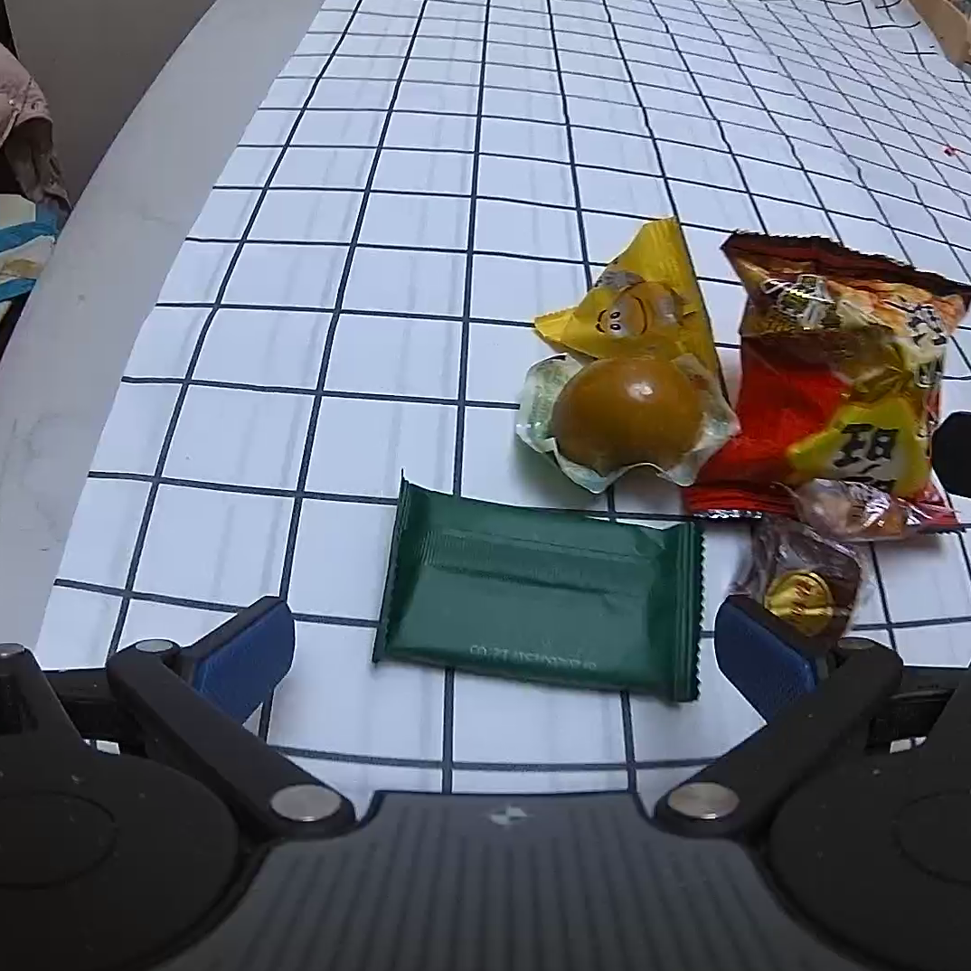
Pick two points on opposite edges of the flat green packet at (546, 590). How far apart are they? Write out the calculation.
Real size ≈ 4.9 cm
Edges: (534, 683), (558, 510)
Apparent size = √((558 − 534)² + (683 − 510)²) = 175 px
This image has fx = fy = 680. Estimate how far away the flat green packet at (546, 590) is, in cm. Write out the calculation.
Depth = focal length × real size / apparent size = 680 × 4.9 / 175 = 19.0 cm
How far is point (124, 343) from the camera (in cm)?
22.1
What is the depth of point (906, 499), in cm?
19.1
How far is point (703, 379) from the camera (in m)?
0.206
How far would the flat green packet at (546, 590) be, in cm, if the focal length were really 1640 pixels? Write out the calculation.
Depth = focal length × real size / apparent size = 1640 × 4.9 / 175 = 45.9 cm
